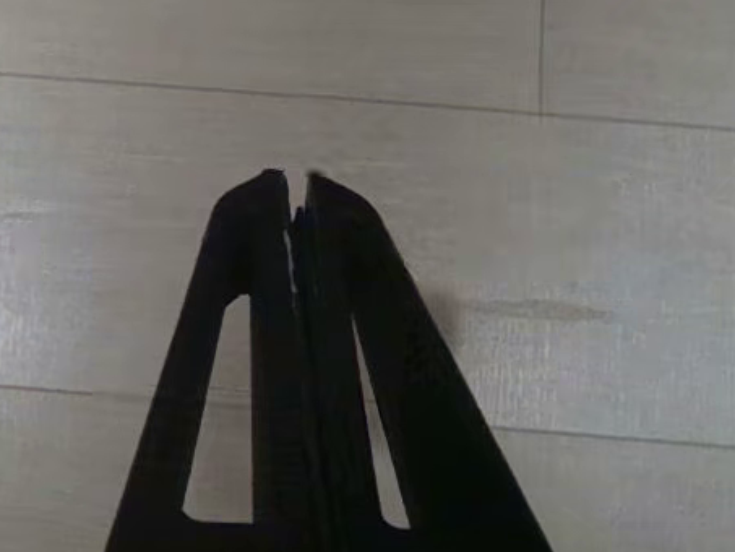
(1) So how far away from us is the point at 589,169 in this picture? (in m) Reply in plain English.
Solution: Its depth is about 0.688 m.
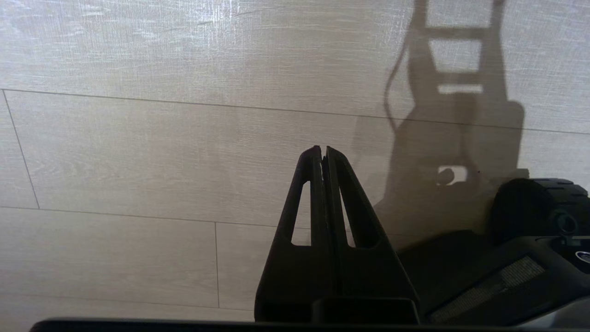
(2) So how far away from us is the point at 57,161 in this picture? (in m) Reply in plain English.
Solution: Its depth is about 0.468 m.
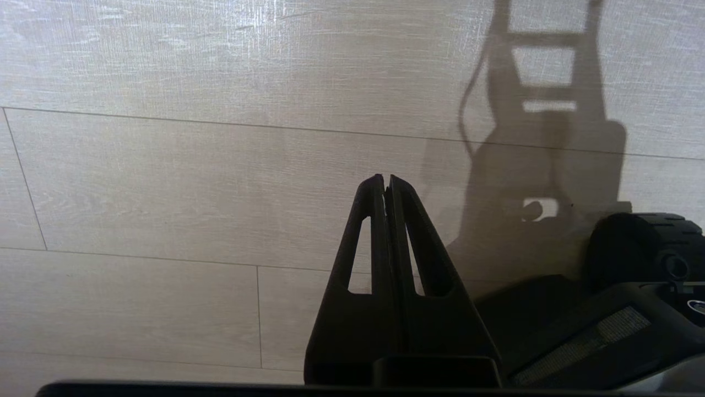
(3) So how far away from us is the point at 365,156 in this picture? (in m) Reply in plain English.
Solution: Its depth is about 0.441 m.
